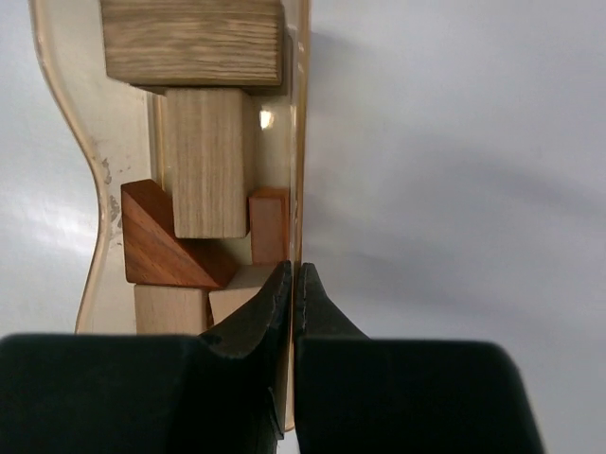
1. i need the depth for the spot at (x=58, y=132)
Roughly 17.1 cm.
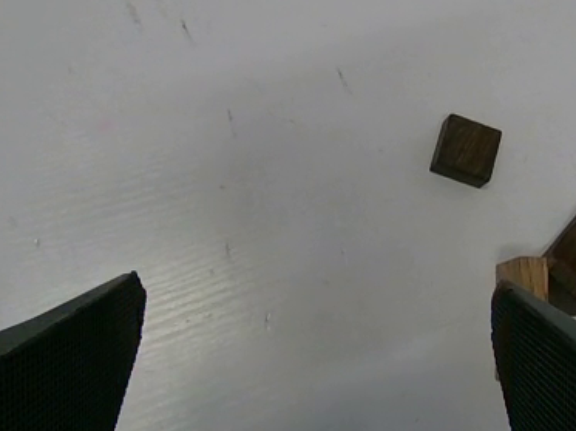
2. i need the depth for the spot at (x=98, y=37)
Roughly 32.2 cm.
